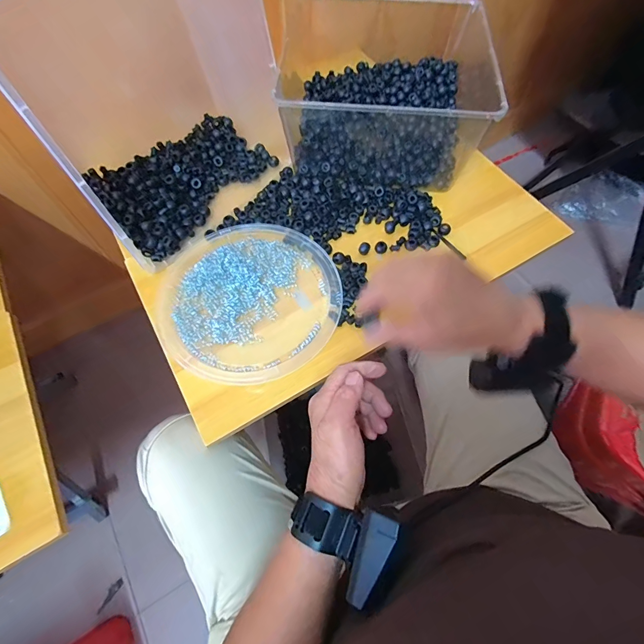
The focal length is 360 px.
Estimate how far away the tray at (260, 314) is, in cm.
48.4
